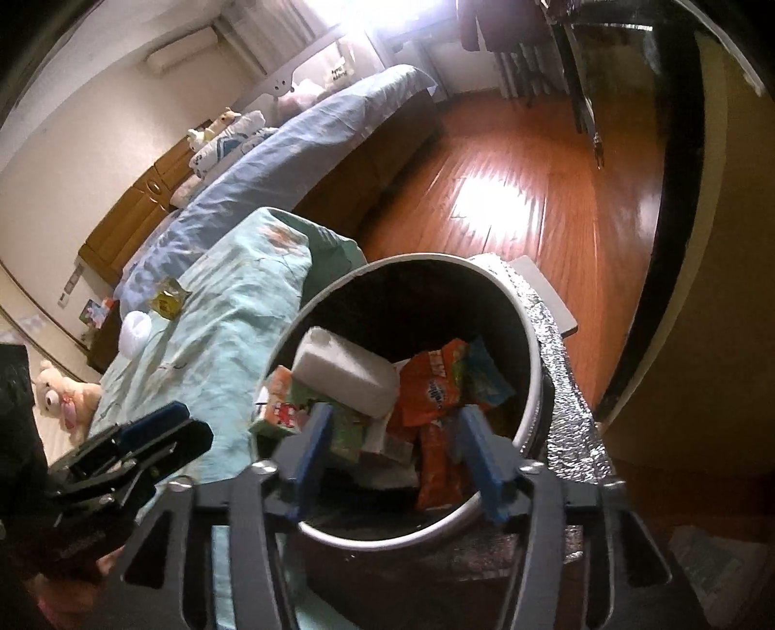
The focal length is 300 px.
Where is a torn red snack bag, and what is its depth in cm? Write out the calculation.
Pixel: (431, 377)
Opposite edges: (399, 378), (462, 386)
Span in pixels = √((462 - 399)² + (386 - 378)²) = 64 px
Actual span ≈ 5.0 cm
Distance from the camera = focal length · actual span / span in pixels = 300 · 5.0 / 64 = 23.4 cm
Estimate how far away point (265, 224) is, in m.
0.355
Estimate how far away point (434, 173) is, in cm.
121.6
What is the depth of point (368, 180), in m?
1.083
